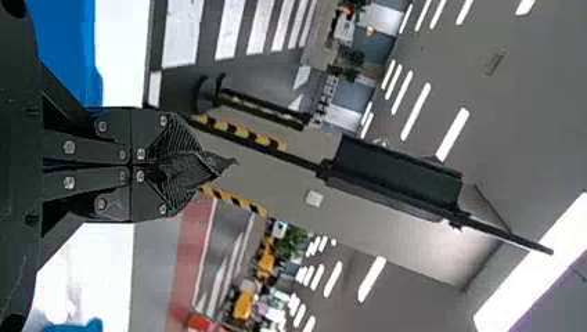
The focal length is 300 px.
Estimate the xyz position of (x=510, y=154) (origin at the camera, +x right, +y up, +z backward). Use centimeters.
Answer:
(199.4, 9.9, -273.7)

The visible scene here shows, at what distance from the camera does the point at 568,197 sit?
1.97 metres

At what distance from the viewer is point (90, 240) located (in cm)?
53.2

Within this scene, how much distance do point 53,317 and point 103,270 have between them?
108 mm

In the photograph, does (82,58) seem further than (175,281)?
No

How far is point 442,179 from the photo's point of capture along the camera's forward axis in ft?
5.39

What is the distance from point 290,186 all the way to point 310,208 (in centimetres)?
27.1

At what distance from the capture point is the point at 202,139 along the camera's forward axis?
2586 mm

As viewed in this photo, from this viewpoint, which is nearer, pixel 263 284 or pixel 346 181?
pixel 346 181

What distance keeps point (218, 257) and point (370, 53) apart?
405.37 inches

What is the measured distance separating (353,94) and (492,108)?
31.489ft

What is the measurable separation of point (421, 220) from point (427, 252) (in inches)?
12.64

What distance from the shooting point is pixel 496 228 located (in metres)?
1.58

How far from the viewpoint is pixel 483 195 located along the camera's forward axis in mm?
2876

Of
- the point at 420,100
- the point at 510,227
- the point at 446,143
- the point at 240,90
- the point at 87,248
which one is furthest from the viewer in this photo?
the point at 420,100

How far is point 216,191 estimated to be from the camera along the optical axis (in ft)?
9.09

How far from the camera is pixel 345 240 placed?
2.69 metres

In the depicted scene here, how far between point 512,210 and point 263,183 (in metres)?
2.07

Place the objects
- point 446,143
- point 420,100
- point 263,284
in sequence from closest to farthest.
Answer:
point 446,143
point 420,100
point 263,284

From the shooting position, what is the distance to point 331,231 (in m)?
2.68

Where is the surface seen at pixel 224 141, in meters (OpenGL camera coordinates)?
(-0.587, 0.198, -2.559)

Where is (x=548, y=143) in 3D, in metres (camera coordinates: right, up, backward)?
(1.992, 0.171, -2.316)

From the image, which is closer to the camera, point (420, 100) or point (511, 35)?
point (511, 35)
